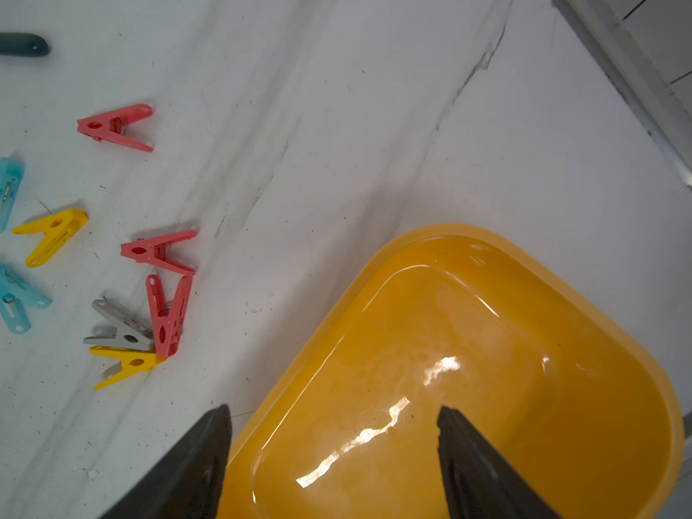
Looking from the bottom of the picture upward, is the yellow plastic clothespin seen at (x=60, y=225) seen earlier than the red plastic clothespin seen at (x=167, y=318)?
no
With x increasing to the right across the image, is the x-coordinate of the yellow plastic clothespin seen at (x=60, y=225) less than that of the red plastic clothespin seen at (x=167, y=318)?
yes
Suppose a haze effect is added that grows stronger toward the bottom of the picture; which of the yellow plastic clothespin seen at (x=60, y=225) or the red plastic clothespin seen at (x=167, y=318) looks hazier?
the red plastic clothespin
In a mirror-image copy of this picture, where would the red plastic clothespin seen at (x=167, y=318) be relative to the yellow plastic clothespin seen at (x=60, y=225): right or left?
left
